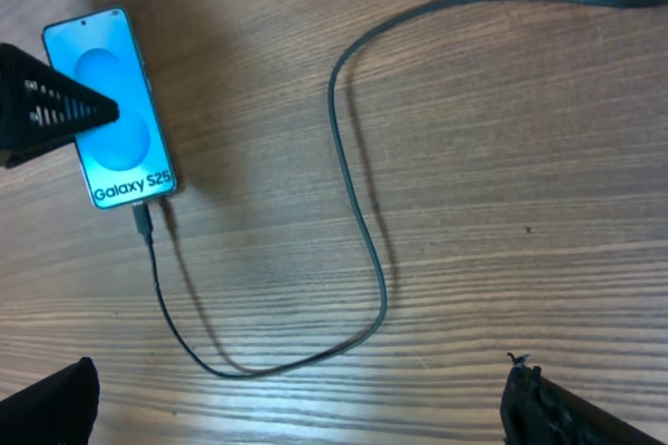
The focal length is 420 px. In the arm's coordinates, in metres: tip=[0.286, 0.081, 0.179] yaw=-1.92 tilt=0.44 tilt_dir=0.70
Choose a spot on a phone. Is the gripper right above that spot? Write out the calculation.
Phone: at (91, 45)
Going straight down, the gripper lands at: (417, 228)
Offset right in the picture ≈ -0.247 m
Offset up in the picture ≈ 0.125 m
Picture right, in the arm's axes = (cos(yaw), sin(yaw)) = (cos(-1.92), sin(-1.92)) = (-0.342, -0.940)
Picture up, in the arm's axes = (-sin(yaw), cos(yaw)) = (0.940, -0.342)
Move = offset right × picture right + offset up × picture up = -0.247 × (-0.342, -0.940) + 0.125 × (0.940, -0.342) = (0.202, 0.189) m
Target = tip + move = (0.286, 0.081) + (0.202, 0.189) = (0.488, 0.270) m
Distance to move = √(0.202² + 0.189²) = 0.277 m
Lined up (within 0.02 m)? 0.277 ≥ 0.02, so no
